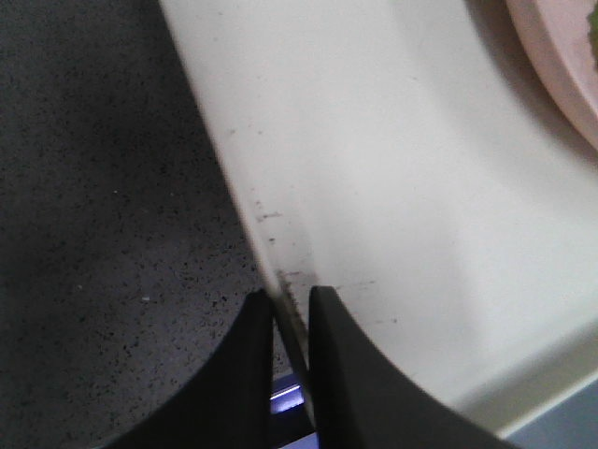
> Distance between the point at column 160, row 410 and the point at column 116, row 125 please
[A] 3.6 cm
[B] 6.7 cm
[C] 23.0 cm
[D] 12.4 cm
C
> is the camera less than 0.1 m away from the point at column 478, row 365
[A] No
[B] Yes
A
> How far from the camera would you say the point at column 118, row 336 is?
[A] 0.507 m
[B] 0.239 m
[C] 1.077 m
B
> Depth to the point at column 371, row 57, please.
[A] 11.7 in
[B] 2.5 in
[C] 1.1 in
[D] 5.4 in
D
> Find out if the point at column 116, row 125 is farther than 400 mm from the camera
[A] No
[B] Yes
A
